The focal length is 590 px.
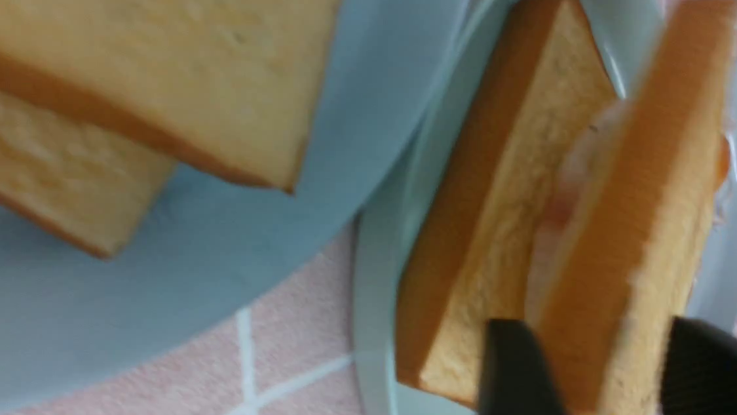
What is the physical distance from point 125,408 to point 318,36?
71mm

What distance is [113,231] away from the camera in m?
0.076

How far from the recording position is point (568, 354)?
0.367ft

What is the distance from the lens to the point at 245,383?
0.394ft

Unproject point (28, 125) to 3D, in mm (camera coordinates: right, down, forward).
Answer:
(-38, -9, 67)

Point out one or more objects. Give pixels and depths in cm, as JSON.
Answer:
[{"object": "top toast slice", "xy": [629, 222], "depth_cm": 12.3}]

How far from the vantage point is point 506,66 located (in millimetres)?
161

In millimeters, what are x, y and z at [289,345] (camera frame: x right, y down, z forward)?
(-17, 30, 128)

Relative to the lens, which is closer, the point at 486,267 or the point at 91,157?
the point at 91,157

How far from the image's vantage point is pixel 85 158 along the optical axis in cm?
7.2

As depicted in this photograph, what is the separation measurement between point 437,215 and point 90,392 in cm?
8.8

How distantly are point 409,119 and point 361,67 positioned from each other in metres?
0.015

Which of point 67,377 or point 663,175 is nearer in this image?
point 67,377

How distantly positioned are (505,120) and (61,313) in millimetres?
114

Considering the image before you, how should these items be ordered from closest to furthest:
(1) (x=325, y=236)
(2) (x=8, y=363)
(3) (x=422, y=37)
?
(2) (x=8, y=363)
(1) (x=325, y=236)
(3) (x=422, y=37)

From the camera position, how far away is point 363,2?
12.4cm

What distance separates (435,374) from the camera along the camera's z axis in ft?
0.450

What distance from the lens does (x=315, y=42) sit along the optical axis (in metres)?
0.074
